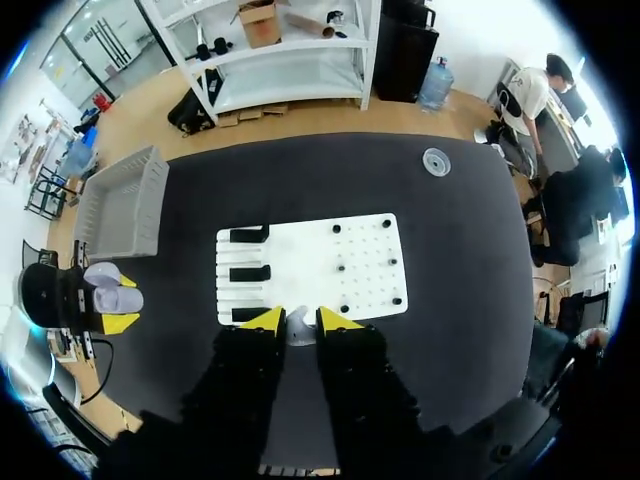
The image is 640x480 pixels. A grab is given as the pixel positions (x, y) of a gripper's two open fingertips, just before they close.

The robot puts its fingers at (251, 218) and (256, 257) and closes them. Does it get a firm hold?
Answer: Yes

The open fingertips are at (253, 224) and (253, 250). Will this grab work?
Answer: Yes

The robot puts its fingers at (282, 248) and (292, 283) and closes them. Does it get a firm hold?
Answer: No

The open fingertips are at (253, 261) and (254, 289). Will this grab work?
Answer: Yes

